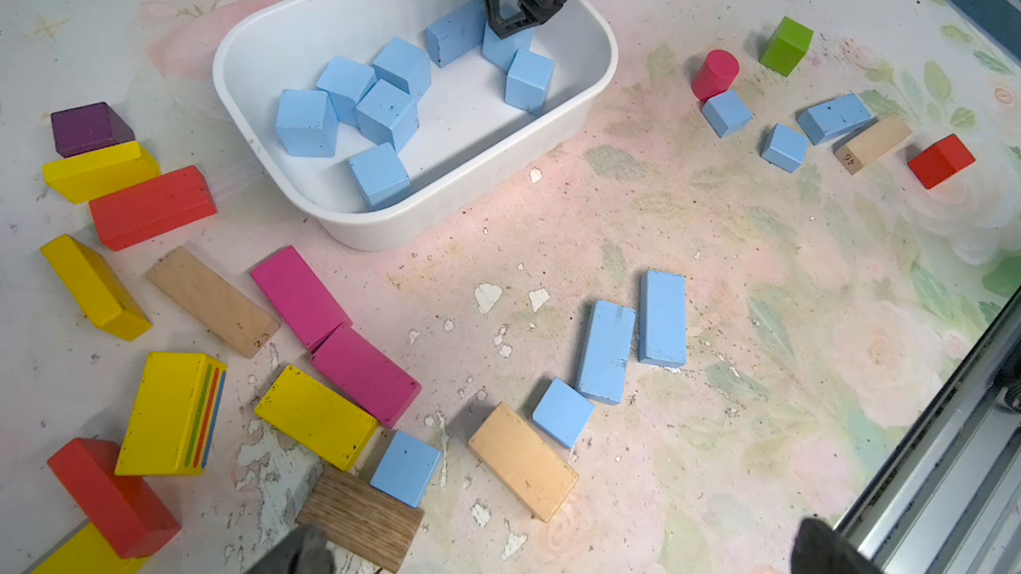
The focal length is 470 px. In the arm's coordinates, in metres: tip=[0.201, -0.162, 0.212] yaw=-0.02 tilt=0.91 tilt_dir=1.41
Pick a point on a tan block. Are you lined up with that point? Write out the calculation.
Tan block: at (522, 460)
Going straight down, the gripper lands at: (497, 503)
Offset right in the image: about 0.011 m
Offset up in the image: about 0.019 m
Image right, in the arm's axes = (cos(yaw), sin(yaw)) = (cos(-0.02), sin(-0.02)) = (1.000, -0.020)
Image up, in the arm's axes = (-sin(yaw), cos(yaw)) = (0.020, 1.000)
Move = offset right * image right + offset up * image up = 0.011 * (1.000, -0.020) + 0.019 * (0.020, 1.000) = (0.011, 0.019) m
Target = tip + move = (0.201, -0.162) + (0.011, 0.019) = (0.212, -0.143) m
Length of the move = sqrt(0.011^2 + 0.019^2) = 0.022 m
Lined up (within 0.02 m)? 0.022 >= 0.02, so no
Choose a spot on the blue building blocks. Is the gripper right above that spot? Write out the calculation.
Blue building blocks: at (387, 113)
Going straight down, the gripper lands at: (497, 503)
Offset right in the image: about -0.088 m
Offset up in the image: about 0.224 m
Image right, in the arm's axes = (cos(yaw), sin(yaw)) = (cos(-0.02), sin(-0.02)) = (1.000, -0.020)
Image up, in the arm's axes = (-sin(yaw), cos(yaw)) = (0.020, 1.000)
Move = offset right * image right + offset up * image up = -0.088 * (1.000, -0.020) + 0.224 * (0.020, 1.000) = (-0.084, 0.226) m
Target = tip + move = (0.201, -0.162) + (-0.084, 0.226) = (0.117, 0.064) m
Length of the move = sqrt((-0.084)^2 + 0.226^2) = 0.241 m
Lined up (within 0.02 m)? 0.241 >= 0.02, so no
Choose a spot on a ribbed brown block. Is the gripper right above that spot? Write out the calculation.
Ribbed brown block: at (359, 515)
Going straight down, the gripper lands at: (497, 503)
Offset right in the image: about -0.073 m
Offset up in the image: about -0.004 m
Image right, in the arm's axes = (cos(yaw), sin(yaw)) = (cos(-0.02), sin(-0.02)) = (1.000, -0.020)
Image up, in the arm's axes = (-sin(yaw), cos(yaw)) = (0.020, 1.000)
Move = offset right * image right + offset up * image up = -0.073 * (1.000, -0.020) + (-0.004) * (0.020, 1.000) = (-0.073, -0.003) m
Target = tip + move = (0.201, -0.162) + (-0.073, -0.003) = (0.128, -0.165) m
Length of the move = sqrt((-0.073)^2 + (-0.003)^2) = 0.073 m
Lined up (within 0.02 m)? 0.073 >= 0.02, so no
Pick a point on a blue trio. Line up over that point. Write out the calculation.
Blue trio: at (784, 147)
Going straight down, the gripper lands at: (497, 503)
Offset right in the image: about 0.228 m
Offset up in the image: about 0.250 m
Image right, in the arm's axes = (cos(yaw), sin(yaw)) = (cos(-0.02), sin(-0.02)) = (1.000, -0.020)
Image up, in the arm's axes = (-sin(yaw), cos(yaw)) = (0.020, 1.000)
Move = offset right * image right + offset up * image up = 0.228 * (1.000, -0.020) + 0.250 * (0.020, 1.000) = (0.233, 0.245) m
Target = tip + move = (0.201, -0.162) + (0.233, 0.245) = (0.434, 0.083) m
Length of the move = sqrt(0.233^2 + 0.245^2) = 0.338 m
Already lined up (within 0.02 m)? 0.338 >= 0.02, so no
